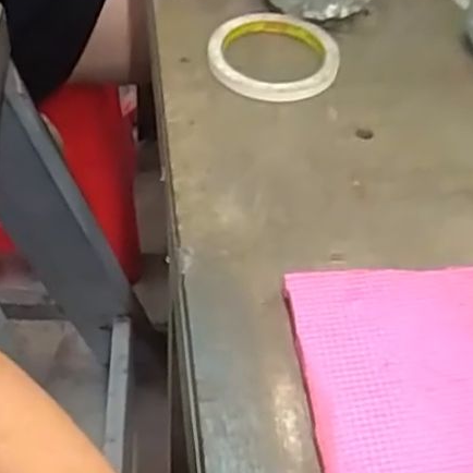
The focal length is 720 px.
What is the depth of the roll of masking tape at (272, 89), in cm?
55.5
